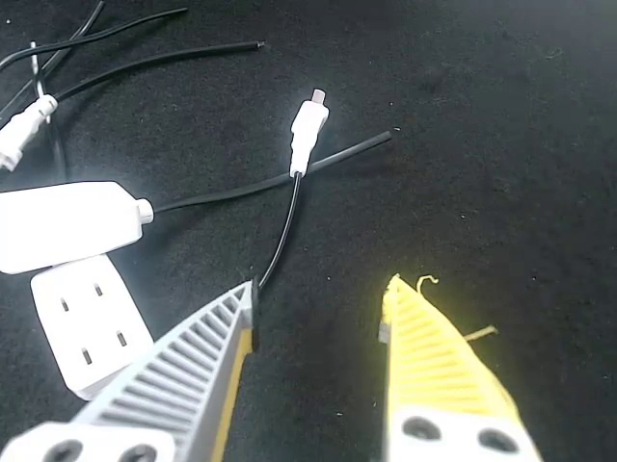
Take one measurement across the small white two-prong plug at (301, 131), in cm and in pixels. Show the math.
Actual span ≈ 1.5 cm
Opposite edges: (291, 127), (317, 138)
Span in the image = sqrt((317 - 291)^2 + (138 - 127)^2) = 28 px
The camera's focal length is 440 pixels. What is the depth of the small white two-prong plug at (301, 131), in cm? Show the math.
Distance from the camera = focal length * actual span / span in the image = 440 * 1.5 / 28 = 23.6 cm
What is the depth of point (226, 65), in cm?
26.2
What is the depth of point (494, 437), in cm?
7.4
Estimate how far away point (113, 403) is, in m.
0.082
